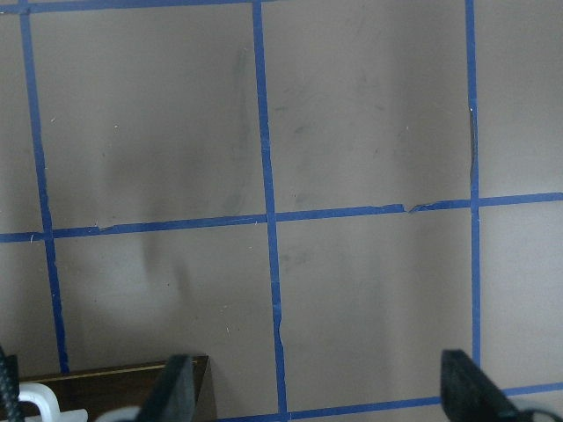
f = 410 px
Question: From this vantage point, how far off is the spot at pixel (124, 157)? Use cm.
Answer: It's about 44.1 centimeters away.

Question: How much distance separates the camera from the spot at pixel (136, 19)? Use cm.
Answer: The camera is 42.8 centimeters from the spot at pixel (136, 19).

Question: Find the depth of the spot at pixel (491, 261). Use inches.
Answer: Roughly 19.0 inches from the viewpoint.

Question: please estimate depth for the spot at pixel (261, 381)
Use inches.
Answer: The depth is 18.8 inches.

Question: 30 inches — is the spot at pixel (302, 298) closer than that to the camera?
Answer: Yes

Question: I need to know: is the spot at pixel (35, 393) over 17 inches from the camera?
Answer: No

